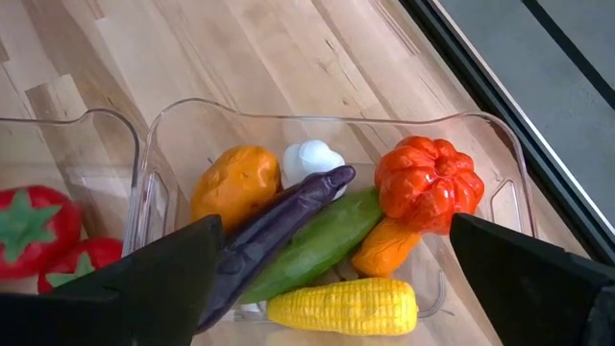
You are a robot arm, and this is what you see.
If you push the eggplant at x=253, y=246 sideways from its right side, as seen from the camera, does it move away from the gripper or toward the gripper?
Away from the gripper.
If the eggplant were moved across to the opposite side of the gripper, which way would it go in the image, right or left?
Right.
